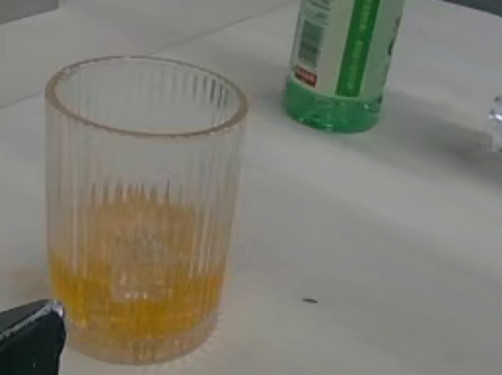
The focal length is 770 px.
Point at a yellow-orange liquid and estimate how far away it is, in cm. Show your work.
Position in the image: (141, 282)
Endpoints: (51, 280), (222, 280)
Size in the image = 222 - 51 = 171 px
Physical size ~ 6.5 cm
Distance from the camera = focal length * physical size / size in the image = 770 * 6.5 / 171 = 29.3 cm
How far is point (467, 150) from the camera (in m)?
0.502
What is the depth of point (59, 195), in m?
0.268
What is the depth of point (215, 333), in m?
0.319
